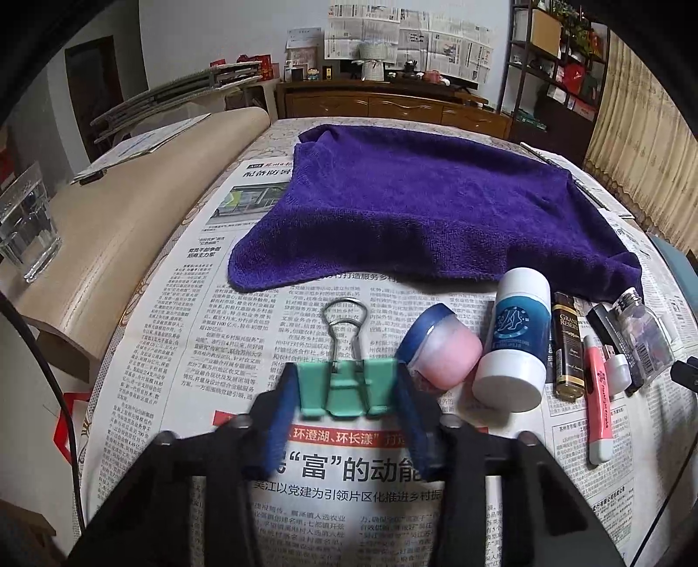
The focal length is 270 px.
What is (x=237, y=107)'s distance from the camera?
4.881ft

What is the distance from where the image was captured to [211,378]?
0.408 feet

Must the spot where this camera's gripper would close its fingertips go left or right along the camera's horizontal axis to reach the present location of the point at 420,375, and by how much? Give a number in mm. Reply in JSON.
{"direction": "right", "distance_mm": 37}

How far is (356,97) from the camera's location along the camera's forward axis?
1.516 metres

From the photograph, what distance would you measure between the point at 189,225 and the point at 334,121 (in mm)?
363

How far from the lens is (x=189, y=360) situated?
0.130 metres

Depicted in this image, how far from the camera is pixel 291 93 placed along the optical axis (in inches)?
58.78

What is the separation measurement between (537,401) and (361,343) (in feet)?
0.306

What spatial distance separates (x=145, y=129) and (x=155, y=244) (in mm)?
1408

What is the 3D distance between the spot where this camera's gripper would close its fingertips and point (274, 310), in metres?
0.056

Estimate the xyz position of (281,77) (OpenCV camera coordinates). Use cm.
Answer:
(-51.0, -179.6, 152.1)

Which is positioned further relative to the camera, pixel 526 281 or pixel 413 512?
pixel 526 281

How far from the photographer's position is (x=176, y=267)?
176 mm

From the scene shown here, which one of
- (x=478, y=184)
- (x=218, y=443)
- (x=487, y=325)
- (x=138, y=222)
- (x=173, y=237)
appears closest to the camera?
(x=218, y=443)

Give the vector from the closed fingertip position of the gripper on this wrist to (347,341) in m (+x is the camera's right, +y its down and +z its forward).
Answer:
(0.002, -0.015, 0.009)

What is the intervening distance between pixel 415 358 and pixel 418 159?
10.36 inches

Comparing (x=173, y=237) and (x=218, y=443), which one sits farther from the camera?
(x=173, y=237)

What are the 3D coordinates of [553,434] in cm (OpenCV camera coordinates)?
(11.4, 7.1, 10.0)

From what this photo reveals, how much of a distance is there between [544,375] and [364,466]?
89 mm

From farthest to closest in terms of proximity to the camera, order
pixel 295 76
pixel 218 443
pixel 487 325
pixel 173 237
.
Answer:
pixel 295 76 > pixel 173 237 > pixel 487 325 > pixel 218 443

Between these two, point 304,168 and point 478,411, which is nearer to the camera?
point 478,411

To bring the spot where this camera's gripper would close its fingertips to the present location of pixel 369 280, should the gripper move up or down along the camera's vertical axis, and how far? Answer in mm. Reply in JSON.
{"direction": "up", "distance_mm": 49}

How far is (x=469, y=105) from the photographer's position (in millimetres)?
1487

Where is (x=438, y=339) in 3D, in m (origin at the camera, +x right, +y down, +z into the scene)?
(0.042, 0.016, 0.117)

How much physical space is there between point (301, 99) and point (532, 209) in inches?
77.84

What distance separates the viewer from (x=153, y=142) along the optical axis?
11.51 inches

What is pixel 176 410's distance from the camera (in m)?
0.112
